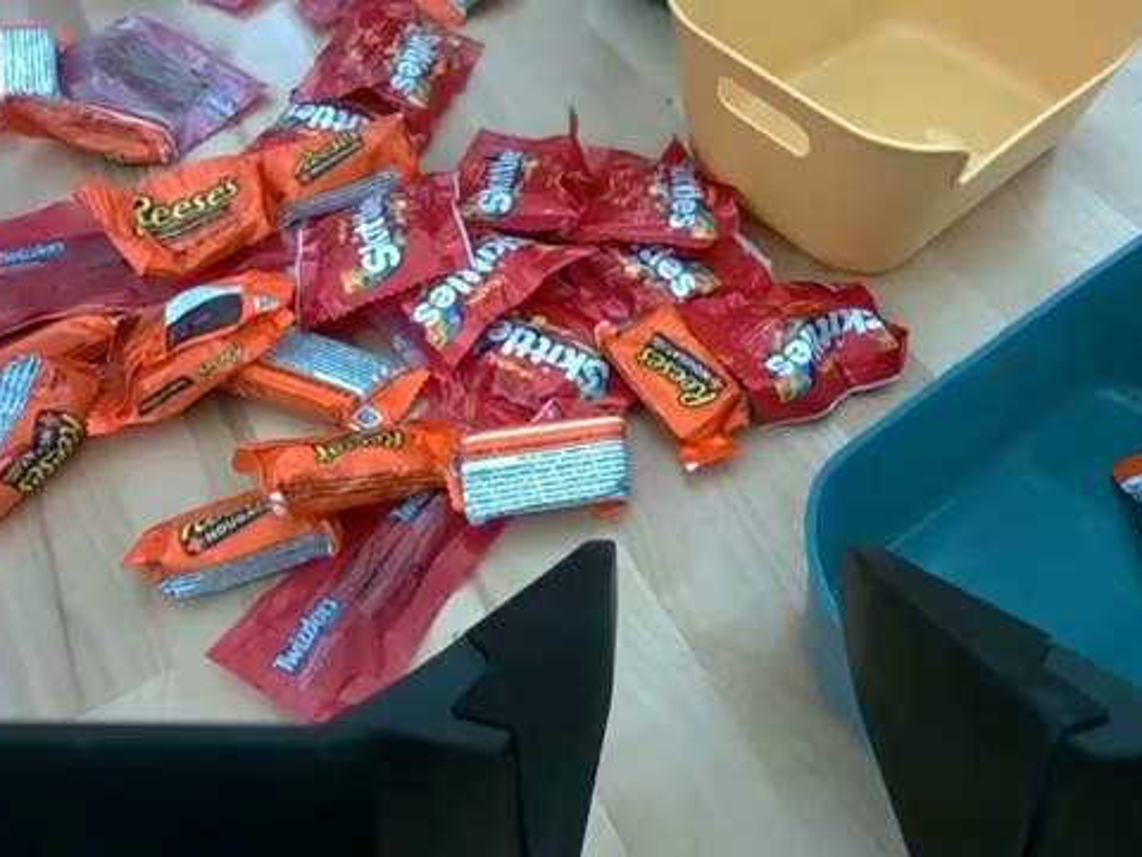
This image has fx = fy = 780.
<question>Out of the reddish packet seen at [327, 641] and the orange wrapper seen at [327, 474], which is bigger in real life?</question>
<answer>the reddish packet</answer>
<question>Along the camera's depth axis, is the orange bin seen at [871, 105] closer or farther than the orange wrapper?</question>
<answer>farther</answer>
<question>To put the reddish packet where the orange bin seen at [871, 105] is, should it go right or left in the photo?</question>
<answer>right</answer>
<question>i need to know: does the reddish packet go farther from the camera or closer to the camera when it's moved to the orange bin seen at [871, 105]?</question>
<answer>farther</answer>
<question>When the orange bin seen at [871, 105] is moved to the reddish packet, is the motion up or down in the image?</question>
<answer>down</answer>
